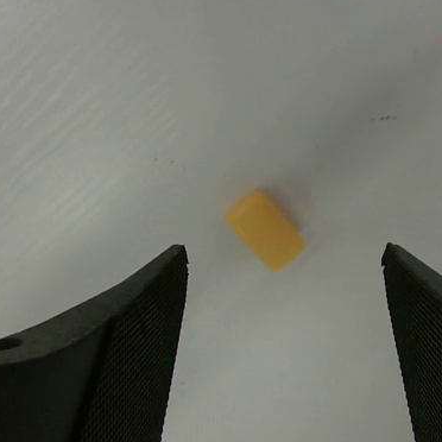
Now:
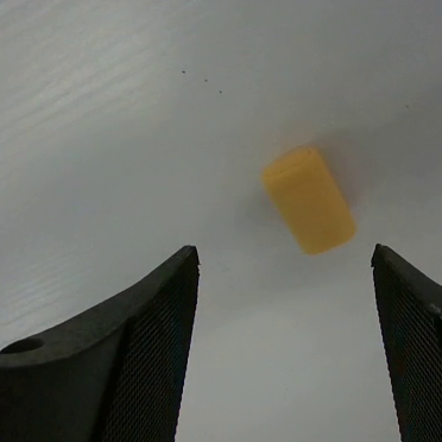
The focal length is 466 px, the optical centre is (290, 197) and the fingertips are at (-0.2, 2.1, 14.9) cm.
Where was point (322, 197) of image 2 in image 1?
[271, 224]
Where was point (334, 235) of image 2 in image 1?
[286, 251]
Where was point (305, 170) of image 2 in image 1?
[256, 206]
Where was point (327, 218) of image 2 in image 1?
[278, 238]
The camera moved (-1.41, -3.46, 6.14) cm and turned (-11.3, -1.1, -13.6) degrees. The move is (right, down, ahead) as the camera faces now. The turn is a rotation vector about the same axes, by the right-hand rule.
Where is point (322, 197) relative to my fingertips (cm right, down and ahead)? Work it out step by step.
In image 1: (271, 224)
Lens distortion: small
Corrected for the turn = (271, 224) rotated by (11.3, 1.1, 13.6) degrees = (285, 128)
Parallax in y = 128 - 197 = -69 px
Pixels from centre = 128 - 197 = -69 px
Depth = (focal length * move down - pixels from centre * move ahead) / parallax = (466 * (-3.46) - (-69) * 6.14) / (-69) = (-1612.36 - (-423.66)) / (-69) = -1188.7 / (-69) = 17.2 cm
Right of the camera = (x - centre x) * depth / focal length = (322 - 290) * 17.2 / 466 = 1.2 cm
Down from the camera = (y - centre y) * depth / focal length = (197 - 197) * 17.2 / 466 = 0.0 cm
Offset = (right, down, depth) - fingertips = (1.2, 0.0, 17.2) - (-0.2, 2.1, 14.9) = (1.4, -2.1, 2.3) cm
Between the fingers? no
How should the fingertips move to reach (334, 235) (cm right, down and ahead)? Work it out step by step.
In image 1: (286, 251)
Lens distortion: small
Corrected for the turn = (286, 251) rotated by (11.3, 1.1, 13.6) degrees = (293, 158)
Parallax in y = 158 - 235 = -77 px
Pixels from centre = 158 - 197 = -39 px
Depth = (focal length * move down - pixels from centre * move ahead) / parallax = (466 * (-3.46) - (-39) * 6.14) / (-77) = (-1612.36 - (-239.46)) / (-77) = -1372.9 / (-77) = 17.8 cm
Right of the camera = (x - centre x) * depth / focal length = (334 - 290) * 17.8 / 466 = 1.7 cm
Down from the camera = (y - centre y) * depth / focal length = (235 - 197) * 17.8 / 466 = 1.5 cm
Offset = (right, down, depth) - fingertips = (1.7, 1.5, 17.8) - (-0.2, 2.1, 14.9) = (1.9, -0.6, 2.9) cm
Between the fingers? no
